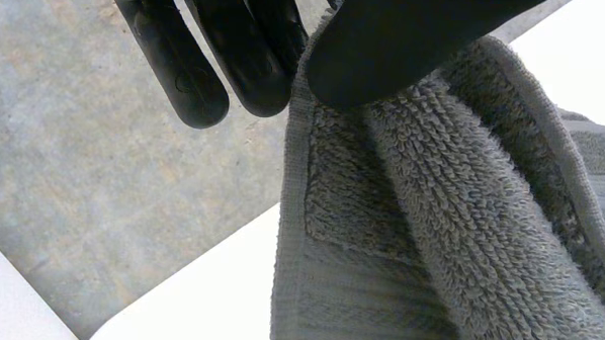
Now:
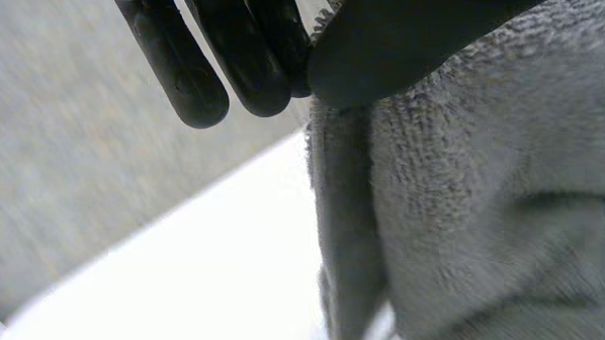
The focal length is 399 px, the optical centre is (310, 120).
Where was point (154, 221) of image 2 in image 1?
[216, 244]
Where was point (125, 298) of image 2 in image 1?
[196, 324]
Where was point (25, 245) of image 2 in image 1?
[100, 269]
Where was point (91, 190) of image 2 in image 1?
[157, 216]
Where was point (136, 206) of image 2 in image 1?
[199, 231]
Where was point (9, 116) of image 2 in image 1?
[84, 148]
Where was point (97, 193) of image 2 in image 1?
[163, 219]
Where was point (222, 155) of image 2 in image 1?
[279, 178]
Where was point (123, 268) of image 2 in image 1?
[191, 293]
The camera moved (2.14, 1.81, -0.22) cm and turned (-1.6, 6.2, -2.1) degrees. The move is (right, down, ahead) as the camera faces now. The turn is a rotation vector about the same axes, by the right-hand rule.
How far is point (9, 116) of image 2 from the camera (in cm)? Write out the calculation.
Match in image 1: (84, 148)
Lens distortion: small
Corrected for the turn = (84, 148) rotated by (1.6, -6.2, 2.1) degrees = (23, 129)
Shift in x = 23 − 9 = 14 px
Pixels from centre = 23 − 310 = -287 px
Depth = (focal length × move right − pixels from centre × move ahead) ÷ shift = (399 × 2.14 − (-287) × (-0.22)) ÷ 14 = (853.86 − 63.14) ÷ 14 = 790.72 ÷ 14 = 56.5 cm
